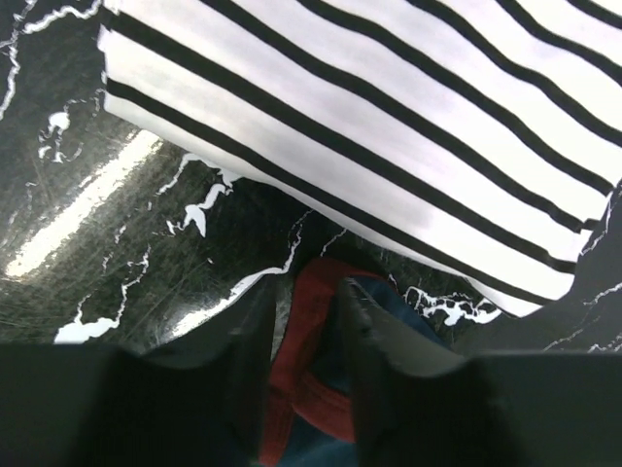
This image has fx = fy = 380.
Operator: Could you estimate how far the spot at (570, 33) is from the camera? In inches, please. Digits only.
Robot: 5.5
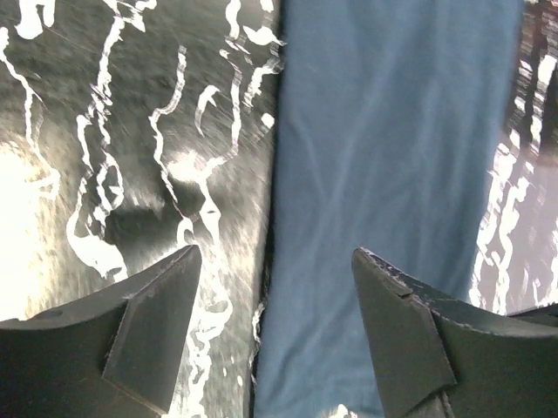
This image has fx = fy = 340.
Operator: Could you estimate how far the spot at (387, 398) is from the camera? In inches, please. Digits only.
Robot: 4.1
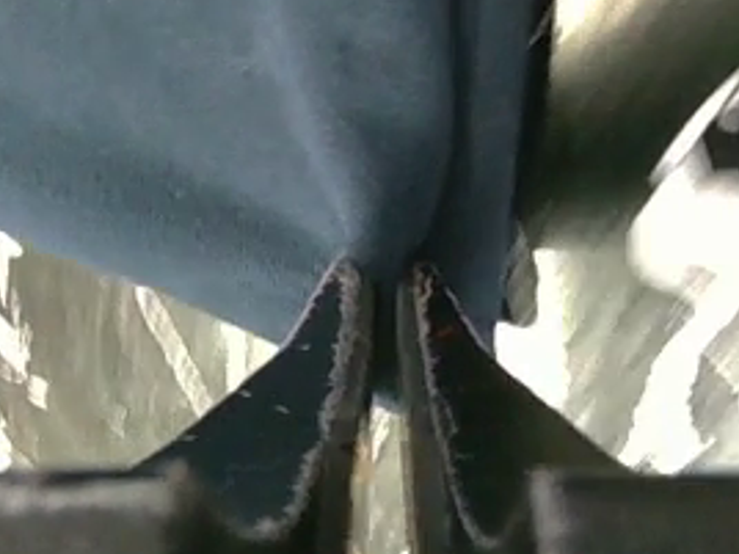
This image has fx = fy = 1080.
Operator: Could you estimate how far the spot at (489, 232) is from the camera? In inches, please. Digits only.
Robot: 5.7
